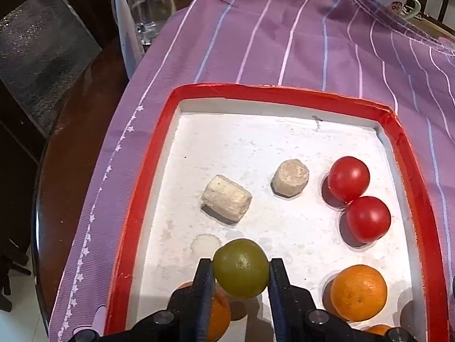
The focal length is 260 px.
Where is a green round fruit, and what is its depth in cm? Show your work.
Location: (239, 264)
Edges: (228, 242), (255, 296)
Span in the image = √((255 − 228)² + (296 − 242)²) = 60 px
Real span ≈ 2.6 cm
Distance = focal length × real span / span in the image = 260 × 2.6 / 60 = 11.3 cm
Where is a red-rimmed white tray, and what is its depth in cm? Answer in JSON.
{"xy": [237, 132], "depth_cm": 22.0}
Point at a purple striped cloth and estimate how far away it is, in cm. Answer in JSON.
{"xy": [239, 34], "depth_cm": 25.2}
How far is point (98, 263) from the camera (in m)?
0.176
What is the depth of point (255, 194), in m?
0.191
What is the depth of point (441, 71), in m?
0.303
